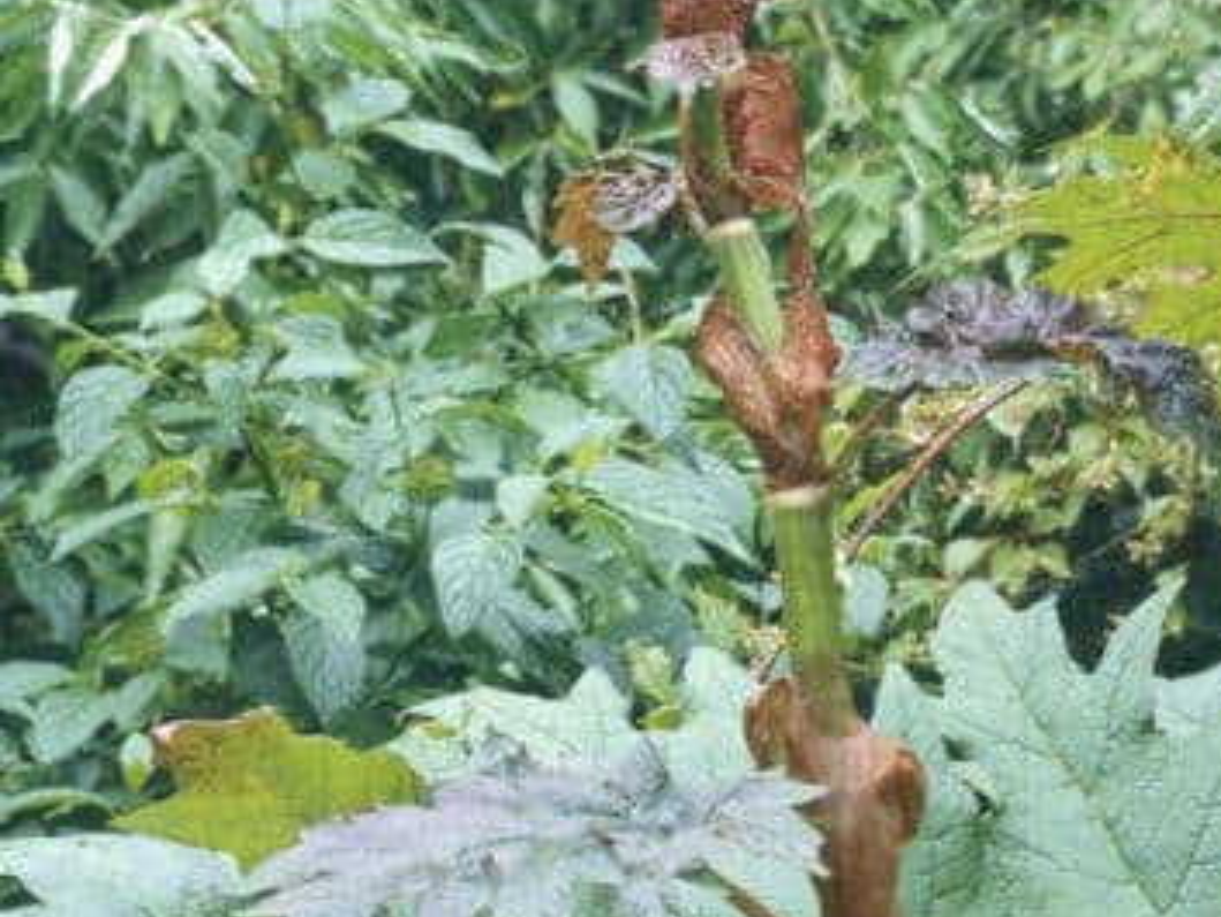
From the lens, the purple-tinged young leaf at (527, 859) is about 5.4 feet away.
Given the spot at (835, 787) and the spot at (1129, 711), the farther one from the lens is the spot at (1129, 711).
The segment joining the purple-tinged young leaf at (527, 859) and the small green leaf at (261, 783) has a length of 1.3 feet.
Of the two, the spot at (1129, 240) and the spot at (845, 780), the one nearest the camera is the spot at (845, 780).
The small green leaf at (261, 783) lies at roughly 6.7 feet from the camera.
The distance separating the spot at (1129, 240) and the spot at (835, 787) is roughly 1.9 feet.
